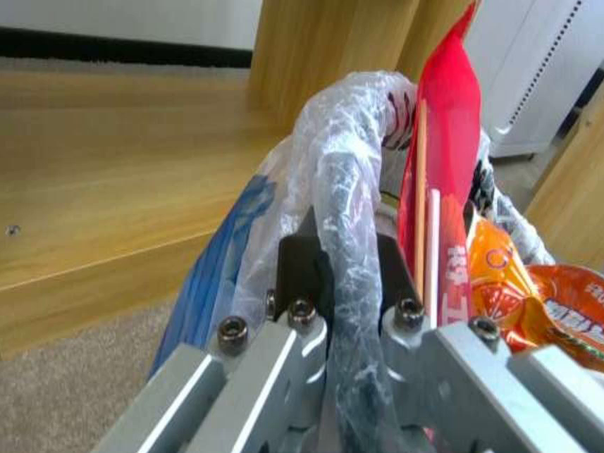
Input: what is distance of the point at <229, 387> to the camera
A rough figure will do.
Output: about 7 centimetres
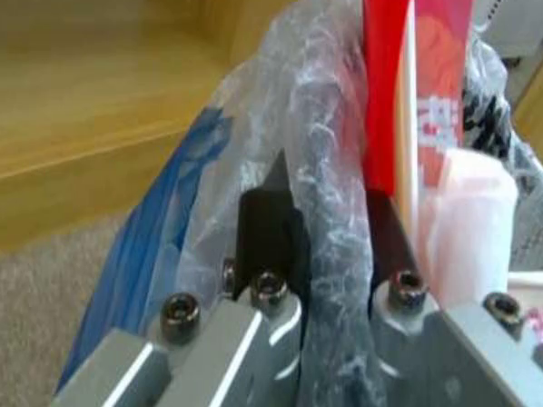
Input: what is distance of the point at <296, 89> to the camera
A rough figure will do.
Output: about 14 centimetres
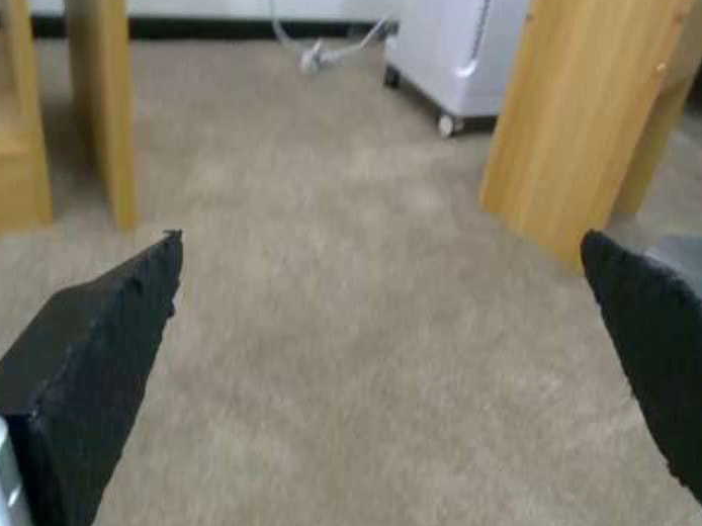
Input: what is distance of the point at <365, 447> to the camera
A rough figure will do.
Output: about 57 centimetres
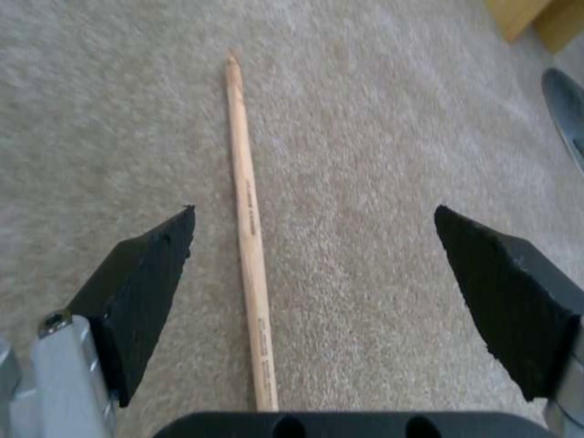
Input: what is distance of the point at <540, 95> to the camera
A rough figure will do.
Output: about 77 centimetres
